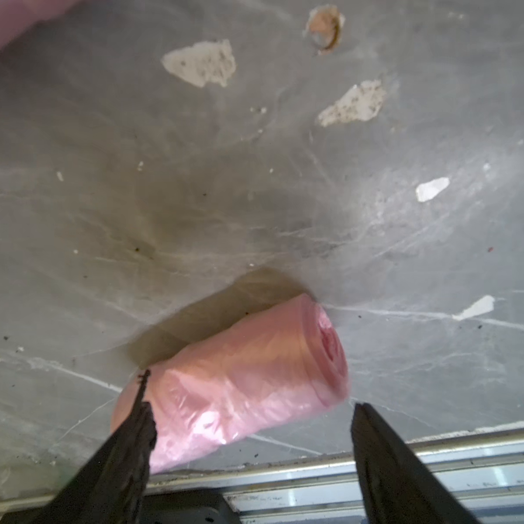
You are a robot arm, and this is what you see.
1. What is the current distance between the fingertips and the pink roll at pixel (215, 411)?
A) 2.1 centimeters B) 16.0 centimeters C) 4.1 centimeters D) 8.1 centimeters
A
